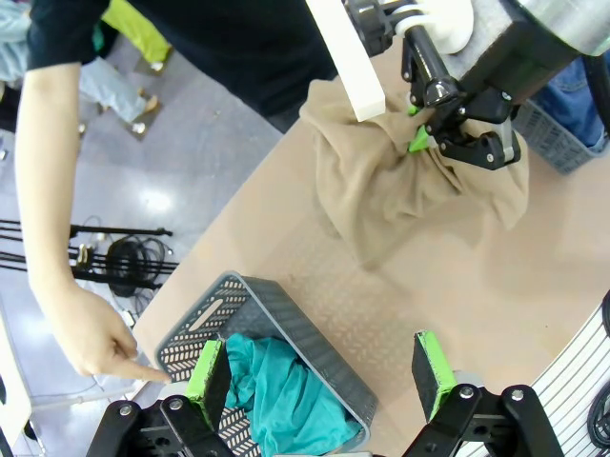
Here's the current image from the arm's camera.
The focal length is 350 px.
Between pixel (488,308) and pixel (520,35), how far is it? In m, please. 0.436 m
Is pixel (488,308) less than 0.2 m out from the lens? nope
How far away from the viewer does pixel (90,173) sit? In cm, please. 215.5 cm
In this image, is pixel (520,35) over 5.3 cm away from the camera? yep
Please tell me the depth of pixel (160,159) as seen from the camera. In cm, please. 187.5 cm
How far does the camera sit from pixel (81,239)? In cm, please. 209.3 cm
